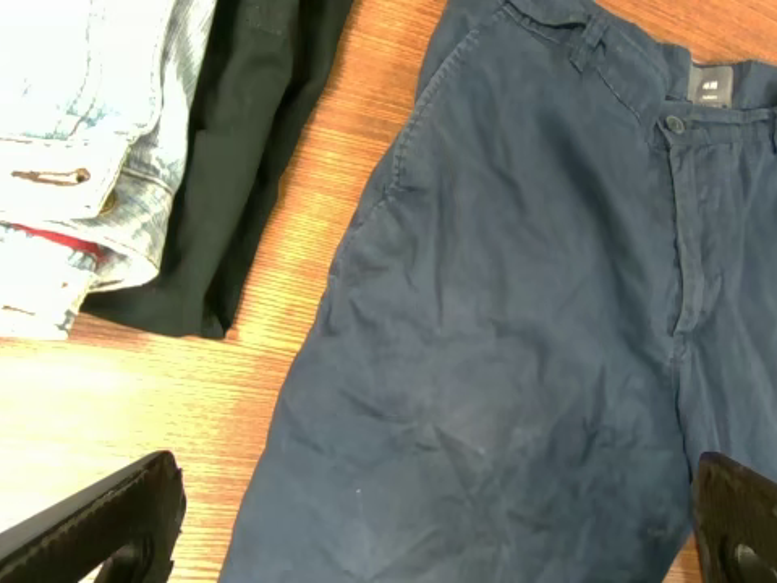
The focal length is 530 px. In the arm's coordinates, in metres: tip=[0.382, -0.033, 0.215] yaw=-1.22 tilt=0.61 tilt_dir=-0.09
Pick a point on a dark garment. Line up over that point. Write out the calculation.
Dark garment: pixel (625, 300)
Where the gripper would land: (331, 380)
Error right in the image: about 0.198 m
Error up in the image: about 0.052 m
Image right, in the arm's axes = (cos(yaw), sin(yaw)) = (cos(-1.22), sin(-1.22)) = (0.344, -0.939)
Image up, in the arm's axes = (-sin(yaw), cos(yaw)) = (0.939, 0.344)
Move = error right * image right + error up * image up = 0.198 * (0.344, -0.939) + 0.052 * (0.939, 0.344) = (0.117, -0.168) m
Goal = tip + move = (0.382, -0.033) + (0.117, -0.168) = (0.499, -0.201) m
Distance to move = sqrt(0.117^2 + (-0.168)^2) = 0.205 m
Lined up already (within 0.02 m)? 0.205 >= 0.02, so no
